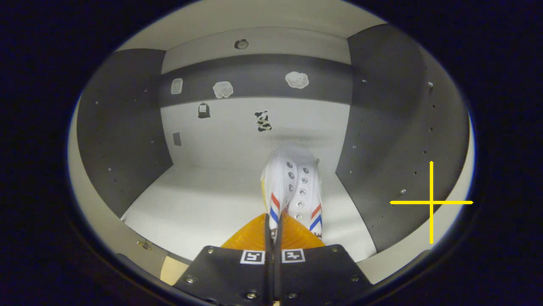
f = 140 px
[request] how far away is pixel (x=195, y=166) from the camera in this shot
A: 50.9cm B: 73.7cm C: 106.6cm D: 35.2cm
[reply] D
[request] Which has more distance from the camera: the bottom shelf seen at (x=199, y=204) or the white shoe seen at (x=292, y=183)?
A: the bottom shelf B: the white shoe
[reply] A
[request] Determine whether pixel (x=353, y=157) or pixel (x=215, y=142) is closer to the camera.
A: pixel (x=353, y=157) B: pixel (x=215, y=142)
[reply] A
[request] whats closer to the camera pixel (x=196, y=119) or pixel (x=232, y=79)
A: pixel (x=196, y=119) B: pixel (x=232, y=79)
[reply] B
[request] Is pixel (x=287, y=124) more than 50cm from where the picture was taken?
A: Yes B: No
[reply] B
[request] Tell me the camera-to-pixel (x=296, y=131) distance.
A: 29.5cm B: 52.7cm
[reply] A
